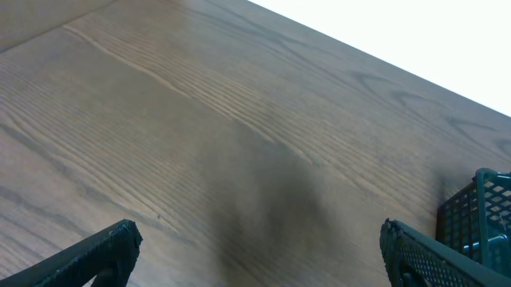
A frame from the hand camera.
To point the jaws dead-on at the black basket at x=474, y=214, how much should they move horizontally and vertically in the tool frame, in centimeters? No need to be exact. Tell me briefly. Move the gripper 26 cm right and 13 cm down.
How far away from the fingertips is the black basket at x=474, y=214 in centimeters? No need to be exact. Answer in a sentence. Measured from the fingertips, the black basket at x=474, y=214 is 33 cm away.
